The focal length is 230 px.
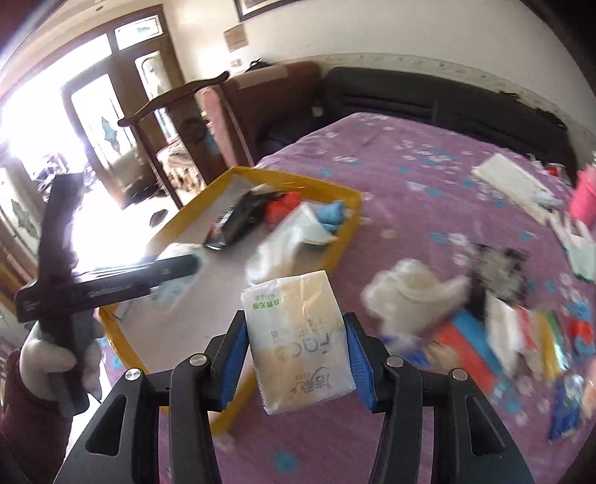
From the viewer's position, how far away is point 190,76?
2112 mm

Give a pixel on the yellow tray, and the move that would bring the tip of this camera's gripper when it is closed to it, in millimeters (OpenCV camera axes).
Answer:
(331, 260), offset (37, -32, 102)

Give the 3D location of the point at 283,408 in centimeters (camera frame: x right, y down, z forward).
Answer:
(-0.5, 7.3, 9.3)

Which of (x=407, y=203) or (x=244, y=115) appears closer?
(x=407, y=203)

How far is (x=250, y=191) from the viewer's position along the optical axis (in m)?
0.288

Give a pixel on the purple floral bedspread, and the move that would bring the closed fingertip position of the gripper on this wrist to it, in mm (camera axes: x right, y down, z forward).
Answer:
[390, 175], offset (165, -177, 224)

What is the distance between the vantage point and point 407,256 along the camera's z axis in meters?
0.245

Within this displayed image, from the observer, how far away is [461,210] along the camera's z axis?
274 millimetres

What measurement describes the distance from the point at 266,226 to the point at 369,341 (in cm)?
22.0

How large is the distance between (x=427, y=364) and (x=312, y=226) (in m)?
0.171

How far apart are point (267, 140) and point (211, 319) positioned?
1309 millimetres

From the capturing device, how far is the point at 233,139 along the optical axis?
3.893 ft

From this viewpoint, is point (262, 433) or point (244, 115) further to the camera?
point (244, 115)

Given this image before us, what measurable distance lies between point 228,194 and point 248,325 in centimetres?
30.4

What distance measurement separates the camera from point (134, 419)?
0.134 feet

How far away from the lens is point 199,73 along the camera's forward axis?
202.1 cm

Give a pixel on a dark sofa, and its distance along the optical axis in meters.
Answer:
[446, 100], 0.880 meters

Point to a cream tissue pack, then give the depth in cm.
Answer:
(298, 342), 9.9 cm

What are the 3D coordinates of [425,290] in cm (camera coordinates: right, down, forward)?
(11.7, 3.0, 17.8)

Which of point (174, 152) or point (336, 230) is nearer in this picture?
point (336, 230)

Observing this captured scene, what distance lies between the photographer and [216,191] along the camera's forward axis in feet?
1.152
